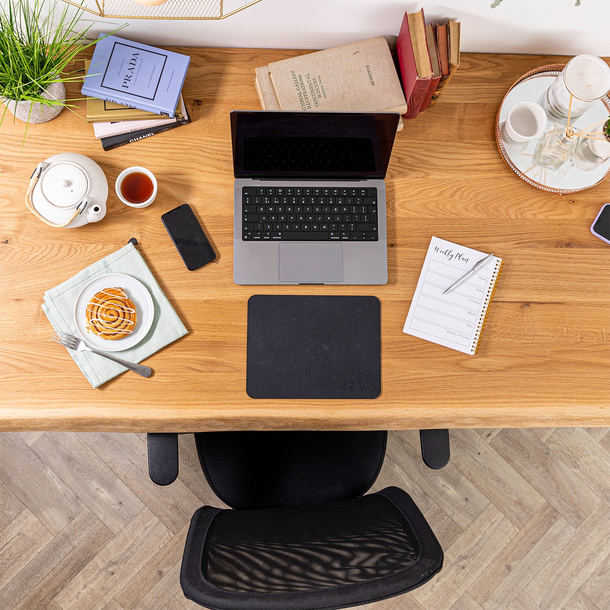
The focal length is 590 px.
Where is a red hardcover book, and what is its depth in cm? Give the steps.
Pixel: (414, 61)
Edges: (412, 13), (415, 116)
Apparent size = √((415 - 412)² + (116 - 13)²) = 103 px
True size ≈ 19.7 cm
Depth = focal length · true size / apparent size = 590 · 19.7 / 103 = 112.8 cm
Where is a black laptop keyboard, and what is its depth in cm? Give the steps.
Pixel: (308, 213)
Edges: (242, 213), (375, 214)
Apparent size = √((375 - 242)² + (214 - 213)²) = 133 px
True size ≈ 27.2 cm
Depth = focal length · true size / apparent size = 590 · 27.2 / 133 = 120.7 cm
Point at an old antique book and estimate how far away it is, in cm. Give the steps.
Pixel: (340, 79)
Edges: (258, 82), (397, 77)
Apparent size = √((397 - 258)² + (82 - 77)²) = 139 px
True size ≈ 28.1 cm
Depth = focal length · true size / apparent size = 590 · 28.1 / 139 = 119.3 cm
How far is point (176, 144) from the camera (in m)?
1.213
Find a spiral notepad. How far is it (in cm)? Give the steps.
Pixel: (458, 302)
Edges: (441, 344), (463, 247)
Apparent size = √((463 - 441)² + (344 - 247)²) = 99 px
True size ≈ 20.1 cm
Depth = focal length · true size / apparent size = 590 · 20.1 / 99 = 119.8 cm
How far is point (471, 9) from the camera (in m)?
1.126
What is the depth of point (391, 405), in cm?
115.7
